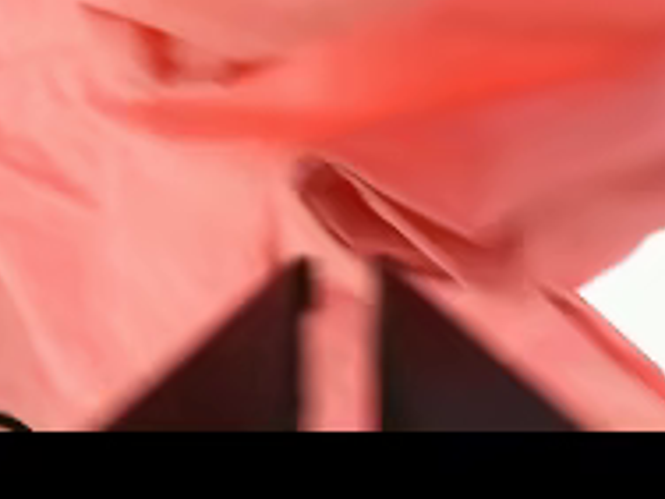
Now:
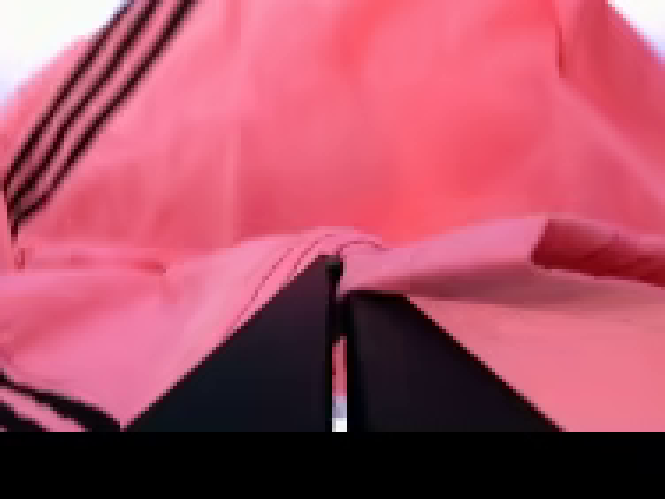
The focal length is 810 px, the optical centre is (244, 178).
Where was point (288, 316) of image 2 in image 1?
on the gripper
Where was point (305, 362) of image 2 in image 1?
on the gripper
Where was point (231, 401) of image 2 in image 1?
on the gripper
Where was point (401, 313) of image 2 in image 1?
on the gripper
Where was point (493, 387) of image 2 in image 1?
on the gripper
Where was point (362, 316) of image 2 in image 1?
on the gripper
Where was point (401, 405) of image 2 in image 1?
on the gripper
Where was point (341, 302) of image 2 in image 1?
on the gripper
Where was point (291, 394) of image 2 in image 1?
on the gripper
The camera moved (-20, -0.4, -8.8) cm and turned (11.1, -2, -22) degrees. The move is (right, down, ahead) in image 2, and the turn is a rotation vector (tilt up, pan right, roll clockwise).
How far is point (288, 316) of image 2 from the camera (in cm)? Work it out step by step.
Match in image 1: it moves with the camera, so can't triangulate
Depth by eye ≈ 13.3 cm
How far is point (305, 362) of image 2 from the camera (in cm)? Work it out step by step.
Match in image 1: it moves with the camera, so can't triangulate
Depth by eye ≈ 11.7 cm
